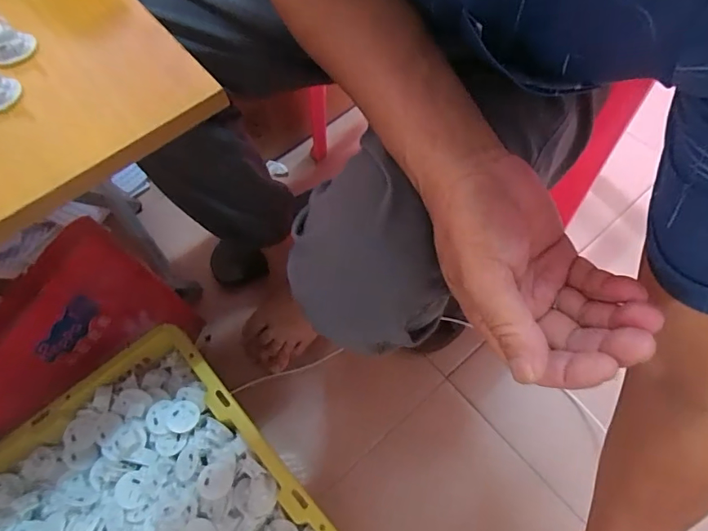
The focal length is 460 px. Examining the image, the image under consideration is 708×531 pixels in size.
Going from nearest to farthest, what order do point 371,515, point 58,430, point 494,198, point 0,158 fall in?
point 494,198 → point 0,158 → point 58,430 → point 371,515

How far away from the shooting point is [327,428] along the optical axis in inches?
26.63

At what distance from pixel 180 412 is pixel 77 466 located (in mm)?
119

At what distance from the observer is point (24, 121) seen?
0.316m

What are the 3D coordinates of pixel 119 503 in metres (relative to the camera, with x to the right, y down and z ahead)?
(-0.223, 0.226, 0.439)

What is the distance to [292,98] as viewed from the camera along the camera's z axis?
0.842 meters

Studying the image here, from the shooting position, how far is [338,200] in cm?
29.6

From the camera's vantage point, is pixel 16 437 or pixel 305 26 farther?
pixel 16 437

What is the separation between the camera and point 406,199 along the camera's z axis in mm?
273

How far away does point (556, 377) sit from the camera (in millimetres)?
239

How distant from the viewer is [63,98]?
31.9cm

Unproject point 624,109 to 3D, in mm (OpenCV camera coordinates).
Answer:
(245, -142, 418)

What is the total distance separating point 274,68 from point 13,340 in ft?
1.274

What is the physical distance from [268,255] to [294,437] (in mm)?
268

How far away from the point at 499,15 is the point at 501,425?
1.892ft

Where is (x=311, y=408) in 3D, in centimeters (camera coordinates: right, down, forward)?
(-6.2, 21.0, 68.1)

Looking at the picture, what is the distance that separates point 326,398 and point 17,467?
374 mm

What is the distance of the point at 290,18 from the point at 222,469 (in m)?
0.393

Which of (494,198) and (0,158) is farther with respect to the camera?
(0,158)

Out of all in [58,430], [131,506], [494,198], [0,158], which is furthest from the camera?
[58,430]

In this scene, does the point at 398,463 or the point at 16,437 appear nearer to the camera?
the point at 16,437

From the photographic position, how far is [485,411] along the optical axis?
2.260ft

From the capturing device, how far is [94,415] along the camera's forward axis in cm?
48.2
